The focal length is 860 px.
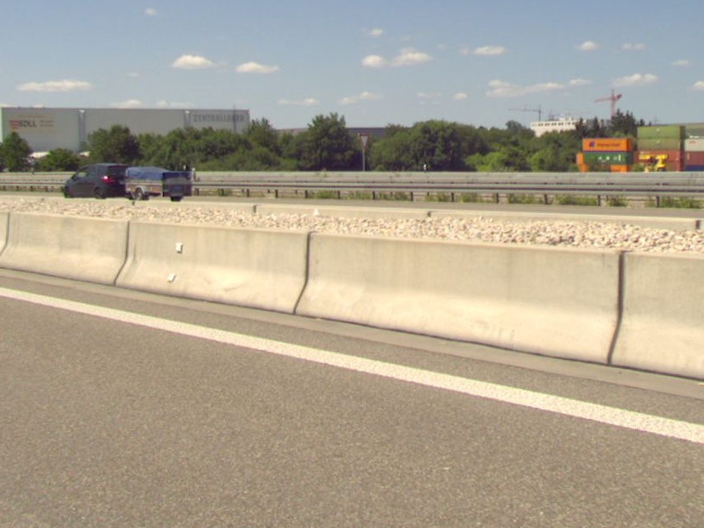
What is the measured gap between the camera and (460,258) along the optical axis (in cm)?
739

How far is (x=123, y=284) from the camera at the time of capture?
432 inches

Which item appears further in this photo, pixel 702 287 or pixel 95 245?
pixel 95 245

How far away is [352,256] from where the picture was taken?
8325mm

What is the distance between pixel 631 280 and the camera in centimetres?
630

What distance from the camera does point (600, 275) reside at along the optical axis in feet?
21.1

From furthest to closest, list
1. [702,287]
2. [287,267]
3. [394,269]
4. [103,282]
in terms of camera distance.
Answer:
[103,282]
[287,267]
[394,269]
[702,287]

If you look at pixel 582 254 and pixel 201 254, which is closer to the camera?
pixel 582 254

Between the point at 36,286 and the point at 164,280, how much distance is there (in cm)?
182

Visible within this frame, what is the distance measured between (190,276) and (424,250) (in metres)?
3.52

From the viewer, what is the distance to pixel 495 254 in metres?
7.12

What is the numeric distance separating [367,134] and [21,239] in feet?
136

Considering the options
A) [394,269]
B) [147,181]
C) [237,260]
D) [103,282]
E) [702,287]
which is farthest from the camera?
[147,181]

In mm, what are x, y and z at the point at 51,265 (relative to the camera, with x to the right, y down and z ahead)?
(-4194, -10, 12463)

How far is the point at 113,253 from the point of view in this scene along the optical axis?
11.5m

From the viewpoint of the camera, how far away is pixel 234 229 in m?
9.66

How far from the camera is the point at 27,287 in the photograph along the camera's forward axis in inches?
437

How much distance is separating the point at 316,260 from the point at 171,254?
2569mm

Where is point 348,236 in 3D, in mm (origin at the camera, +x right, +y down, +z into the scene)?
(-22, -261, 8340)

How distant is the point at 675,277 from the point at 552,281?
99cm

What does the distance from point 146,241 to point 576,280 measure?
6.13 meters

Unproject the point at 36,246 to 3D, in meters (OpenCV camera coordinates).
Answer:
(-4.58, -0.28, 12.98)

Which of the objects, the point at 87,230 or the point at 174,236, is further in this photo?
the point at 87,230
